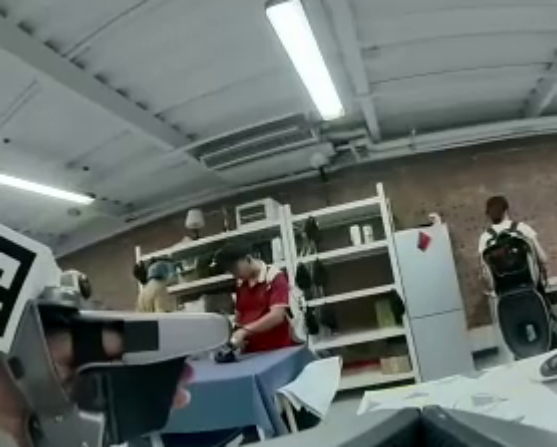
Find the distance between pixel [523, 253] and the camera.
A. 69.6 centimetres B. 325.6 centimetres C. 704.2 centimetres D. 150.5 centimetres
D. 150.5 centimetres
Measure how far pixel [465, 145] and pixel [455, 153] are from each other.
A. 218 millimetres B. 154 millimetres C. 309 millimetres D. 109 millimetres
B. 154 millimetres
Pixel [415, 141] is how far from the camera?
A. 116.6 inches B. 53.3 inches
A. 116.6 inches
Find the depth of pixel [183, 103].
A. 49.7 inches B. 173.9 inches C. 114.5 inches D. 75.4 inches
C. 114.5 inches
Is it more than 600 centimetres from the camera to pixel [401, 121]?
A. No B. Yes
A. No
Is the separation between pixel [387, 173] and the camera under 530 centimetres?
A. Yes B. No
A. Yes
